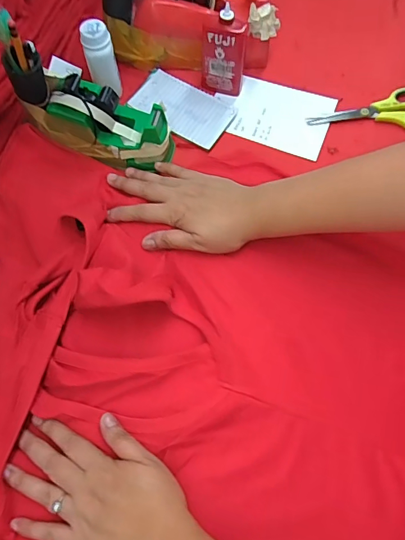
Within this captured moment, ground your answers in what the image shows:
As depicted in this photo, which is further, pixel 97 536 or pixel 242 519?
pixel 242 519

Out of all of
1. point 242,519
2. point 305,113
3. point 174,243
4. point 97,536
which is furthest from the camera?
point 305,113

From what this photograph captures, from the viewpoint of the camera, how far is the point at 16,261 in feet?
1.547

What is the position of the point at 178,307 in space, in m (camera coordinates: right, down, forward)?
(-0.026, 0.041, 0.446)

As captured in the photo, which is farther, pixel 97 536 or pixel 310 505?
pixel 310 505

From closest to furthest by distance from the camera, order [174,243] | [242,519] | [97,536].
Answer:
[97,536], [242,519], [174,243]

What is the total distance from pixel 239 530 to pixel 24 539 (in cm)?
19.9

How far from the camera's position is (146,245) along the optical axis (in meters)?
0.467

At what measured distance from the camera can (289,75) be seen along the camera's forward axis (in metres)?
0.600

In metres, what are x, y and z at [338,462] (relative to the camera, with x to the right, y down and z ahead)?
(0.134, 0.188, 0.395)

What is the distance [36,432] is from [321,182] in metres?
0.376

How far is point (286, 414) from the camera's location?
40.9 cm

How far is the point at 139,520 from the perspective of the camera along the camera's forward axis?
1.135 feet

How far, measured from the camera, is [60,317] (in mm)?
410

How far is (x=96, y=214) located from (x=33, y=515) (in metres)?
0.305

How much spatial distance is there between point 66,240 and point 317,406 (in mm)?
331

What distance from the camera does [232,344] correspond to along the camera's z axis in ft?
1.439

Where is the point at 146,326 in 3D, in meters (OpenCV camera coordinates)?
(-0.061, 0.062, 0.440)

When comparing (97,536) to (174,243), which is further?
(174,243)

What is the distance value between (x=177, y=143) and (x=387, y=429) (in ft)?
1.392

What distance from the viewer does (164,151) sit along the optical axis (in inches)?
20.03

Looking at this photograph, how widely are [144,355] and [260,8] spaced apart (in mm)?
462

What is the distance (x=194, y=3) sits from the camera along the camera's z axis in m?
0.534
